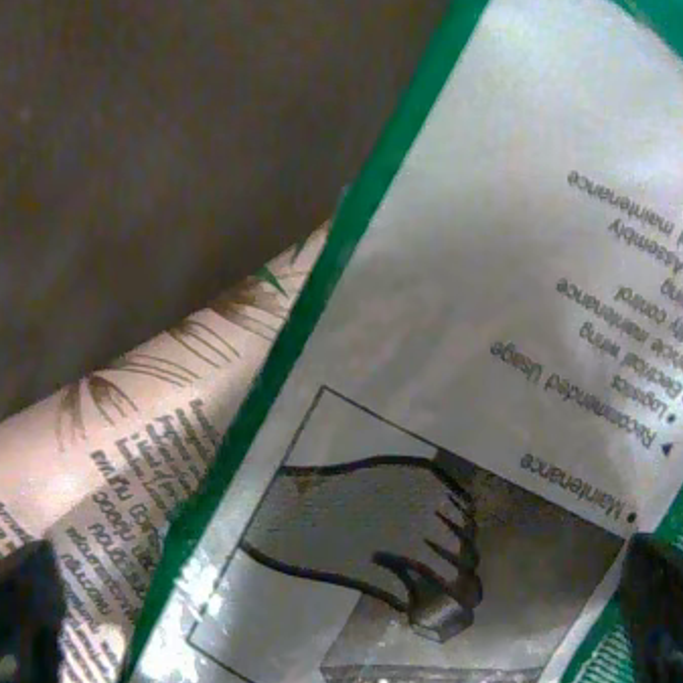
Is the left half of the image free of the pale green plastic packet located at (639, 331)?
yes
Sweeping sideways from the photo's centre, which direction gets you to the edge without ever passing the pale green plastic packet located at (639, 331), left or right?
left
